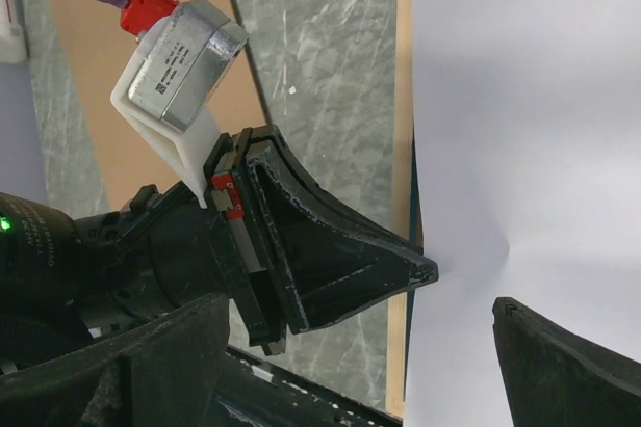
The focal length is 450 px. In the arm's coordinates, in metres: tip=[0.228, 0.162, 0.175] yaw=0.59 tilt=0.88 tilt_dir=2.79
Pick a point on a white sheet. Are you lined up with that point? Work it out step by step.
White sheet: pixel (612, 110)
Spot straight below the gripper: (523, 233)
Offset right in the picture ~ 0.044 m
Offset up in the picture ~ 0.071 m
Picture right, in the arm's axes = (cos(yaw), sin(yaw)) = (cos(0.59), sin(0.59)) = (0.831, 0.556)
Picture up, in the arm's axes = (-sin(yaw), cos(yaw)) = (-0.556, 0.831)
Move = offset right * picture right + offset up * picture up = 0.044 * (0.831, 0.556) + 0.071 * (-0.556, 0.831) = (-0.003, 0.083) m
Target = tip + move = (0.228, 0.162) + (-0.003, 0.083) = (0.225, 0.245) m
Distance to move = sqrt((-0.003)**2 + 0.083**2) = 0.083 m
Lined up (within 0.02 m)? 0.083 >= 0.02, so no
